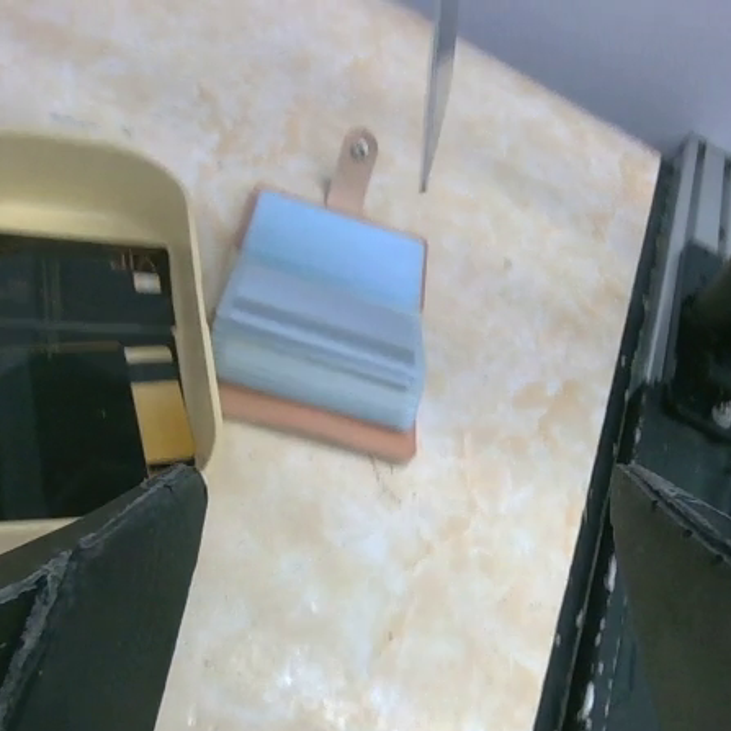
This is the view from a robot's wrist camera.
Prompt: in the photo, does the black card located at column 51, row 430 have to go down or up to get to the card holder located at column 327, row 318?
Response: up

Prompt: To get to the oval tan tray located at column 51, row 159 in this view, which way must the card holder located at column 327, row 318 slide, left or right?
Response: left

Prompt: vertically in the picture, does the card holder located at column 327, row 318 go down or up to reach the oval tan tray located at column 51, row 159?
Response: up

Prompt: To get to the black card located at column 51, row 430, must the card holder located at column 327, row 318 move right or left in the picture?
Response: left

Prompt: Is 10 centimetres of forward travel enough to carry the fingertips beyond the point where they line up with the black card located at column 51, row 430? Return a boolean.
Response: true

